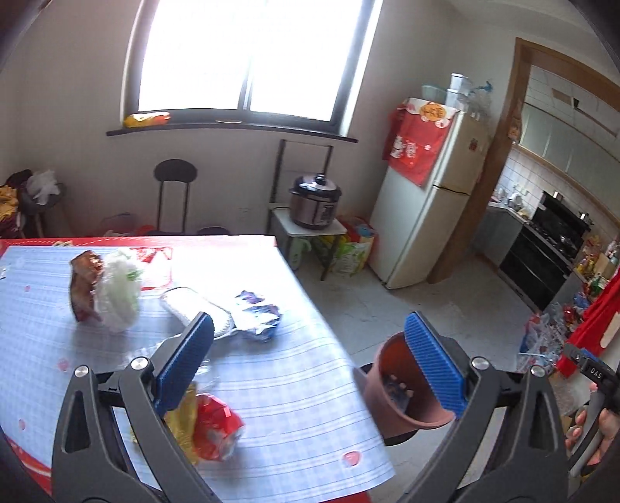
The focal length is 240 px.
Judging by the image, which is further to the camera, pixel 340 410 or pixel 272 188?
pixel 272 188

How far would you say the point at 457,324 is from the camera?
1.571 m

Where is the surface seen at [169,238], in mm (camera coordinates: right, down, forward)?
(-392, -27, 580)

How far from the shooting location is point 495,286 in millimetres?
2163

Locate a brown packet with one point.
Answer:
[85, 286]

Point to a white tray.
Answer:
(194, 310)

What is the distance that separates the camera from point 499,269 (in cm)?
239.3

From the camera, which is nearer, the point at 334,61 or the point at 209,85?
the point at 209,85

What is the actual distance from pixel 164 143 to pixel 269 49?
32.72 inches

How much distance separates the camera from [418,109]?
126.8cm

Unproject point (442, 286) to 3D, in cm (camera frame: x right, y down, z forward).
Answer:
(122.1, 35.0, 194.5)

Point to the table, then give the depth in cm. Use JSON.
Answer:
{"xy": [291, 391], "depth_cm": 33.5}

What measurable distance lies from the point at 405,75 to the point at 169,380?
1.935m

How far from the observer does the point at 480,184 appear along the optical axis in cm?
140.5

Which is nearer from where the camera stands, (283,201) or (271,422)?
(271,422)

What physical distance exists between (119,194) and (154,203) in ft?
0.791

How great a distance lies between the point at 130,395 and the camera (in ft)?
0.149

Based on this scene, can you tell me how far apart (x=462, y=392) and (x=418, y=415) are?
630 mm

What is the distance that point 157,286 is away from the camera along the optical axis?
1.439ft

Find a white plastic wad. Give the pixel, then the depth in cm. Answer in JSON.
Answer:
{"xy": [118, 296], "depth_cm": 30.6}

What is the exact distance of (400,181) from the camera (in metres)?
1.519
